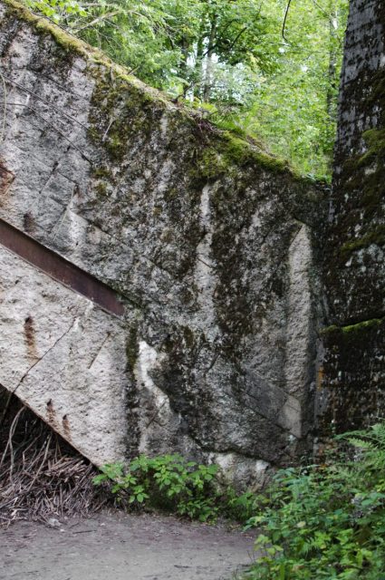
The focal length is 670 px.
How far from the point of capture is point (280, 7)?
17.1 metres

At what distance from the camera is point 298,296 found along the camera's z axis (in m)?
5.07

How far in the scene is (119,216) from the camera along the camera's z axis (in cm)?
490

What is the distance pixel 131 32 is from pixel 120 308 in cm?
511

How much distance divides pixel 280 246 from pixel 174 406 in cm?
143

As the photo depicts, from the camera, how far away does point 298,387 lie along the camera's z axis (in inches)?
198

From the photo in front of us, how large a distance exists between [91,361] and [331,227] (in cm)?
190

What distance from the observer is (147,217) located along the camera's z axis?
195 inches

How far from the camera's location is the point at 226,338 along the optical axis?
496cm

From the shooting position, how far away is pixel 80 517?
4.61 m

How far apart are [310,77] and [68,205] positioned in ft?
30.3

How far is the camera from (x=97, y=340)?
4.79 meters

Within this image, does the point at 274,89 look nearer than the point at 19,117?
No

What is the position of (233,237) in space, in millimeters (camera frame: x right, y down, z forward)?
(304, -388, 5012)

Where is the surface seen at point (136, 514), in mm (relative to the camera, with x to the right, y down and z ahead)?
(-392, 1566, 4695)

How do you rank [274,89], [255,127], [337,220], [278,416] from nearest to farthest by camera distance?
[337,220] → [278,416] → [255,127] → [274,89]

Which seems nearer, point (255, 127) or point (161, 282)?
point (161, 282)

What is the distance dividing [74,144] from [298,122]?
19.0 ft

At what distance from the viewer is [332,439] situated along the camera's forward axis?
398 centimetres

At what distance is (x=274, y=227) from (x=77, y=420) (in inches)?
79.3

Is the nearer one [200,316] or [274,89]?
[200,316]

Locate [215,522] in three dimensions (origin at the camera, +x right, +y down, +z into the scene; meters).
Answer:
(0.16, 1.61, 4.67)

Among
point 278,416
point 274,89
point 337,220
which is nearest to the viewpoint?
point 337,220
